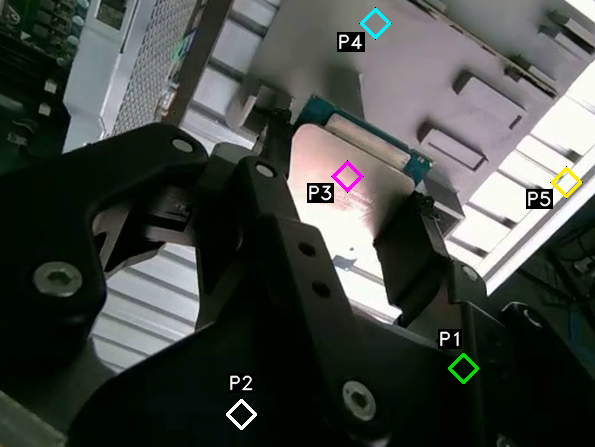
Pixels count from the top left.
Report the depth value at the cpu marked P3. Seen from the camera, the cpu marked P3 lies at a depth of 148 mm.
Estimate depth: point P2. Point P2 is at a depth of 63 mm.
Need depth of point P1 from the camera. From where the picture was taken, point P1 is about 82 mm away.
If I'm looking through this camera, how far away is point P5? The distance between the lens and point P5 is 391 mm.
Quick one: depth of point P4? The distance between the camera and point P4 comes out to 322 mm.
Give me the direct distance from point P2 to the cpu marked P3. Point P2 and the cpu marked P3 sit about 98 mm from each other.
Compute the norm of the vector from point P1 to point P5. The straight-line distance between point P1 and point P5 is 376 mm.
